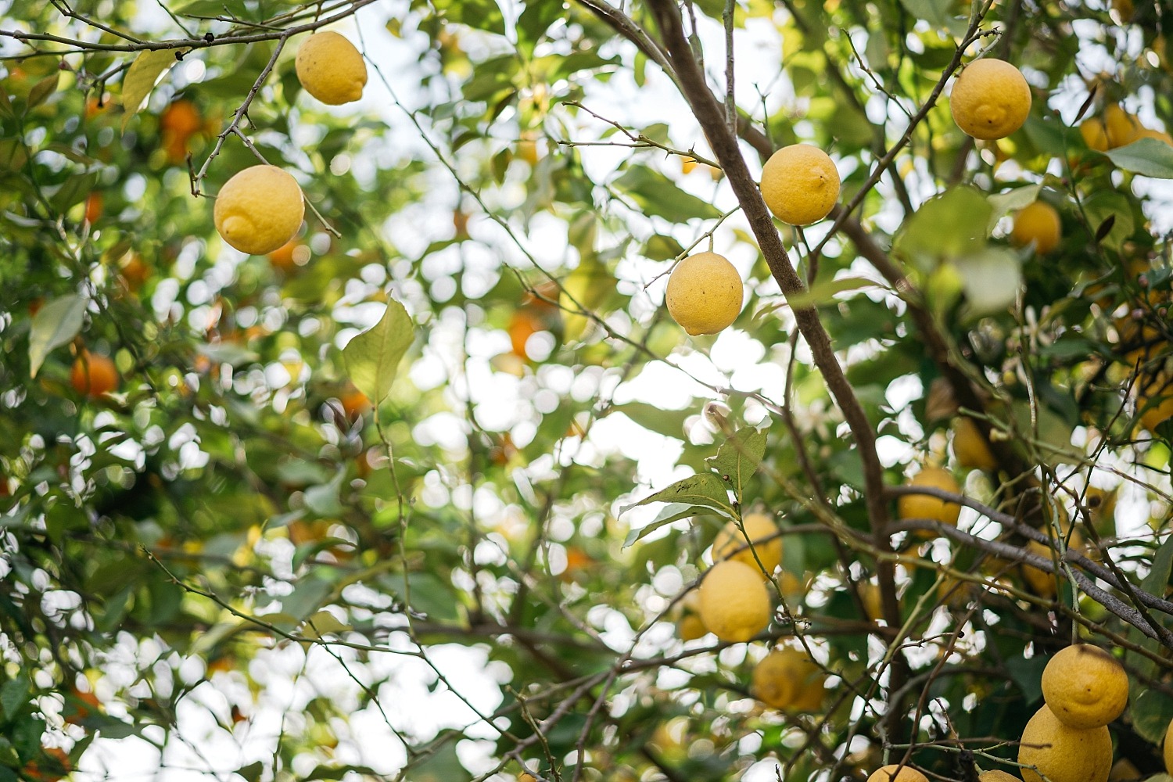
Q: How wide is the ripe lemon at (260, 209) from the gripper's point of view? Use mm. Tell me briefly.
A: About 66 mm, judging by the image.
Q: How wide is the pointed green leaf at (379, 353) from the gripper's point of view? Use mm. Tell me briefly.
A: About 40 mm, judging by the image.
